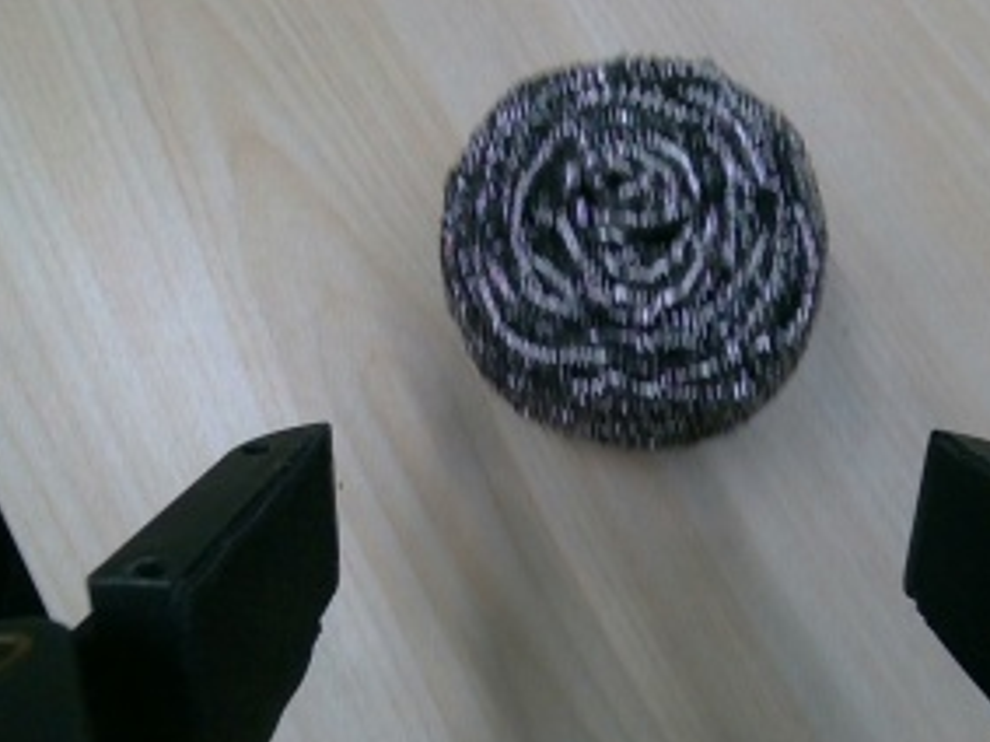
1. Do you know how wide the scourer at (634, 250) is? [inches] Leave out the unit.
2
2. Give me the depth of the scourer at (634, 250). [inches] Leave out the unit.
4
